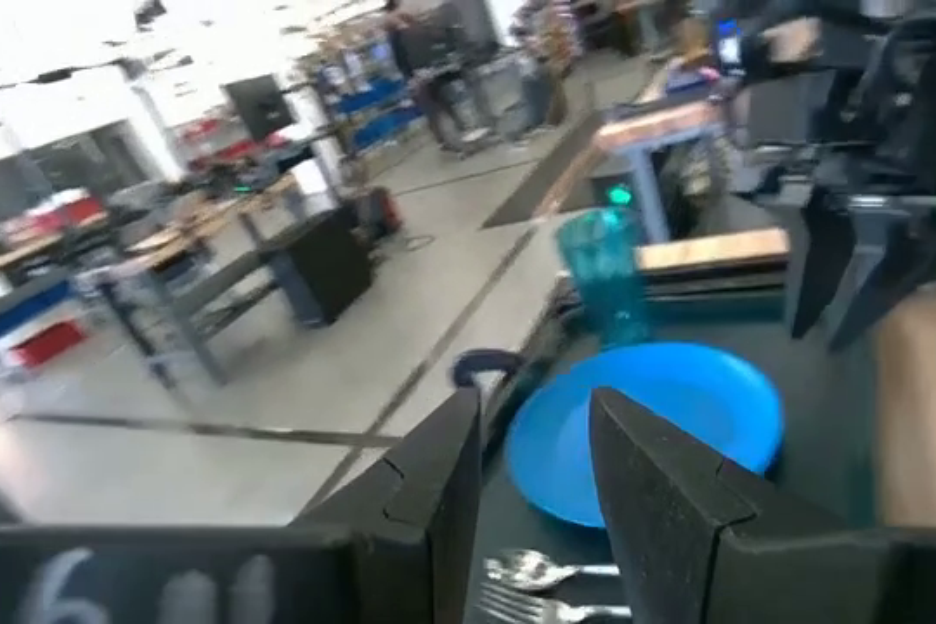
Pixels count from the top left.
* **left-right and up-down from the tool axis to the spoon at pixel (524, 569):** 0.6 in to the right, then 11.1 in down.
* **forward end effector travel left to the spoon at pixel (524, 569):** 9.8 in.
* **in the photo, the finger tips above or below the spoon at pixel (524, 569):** Above.
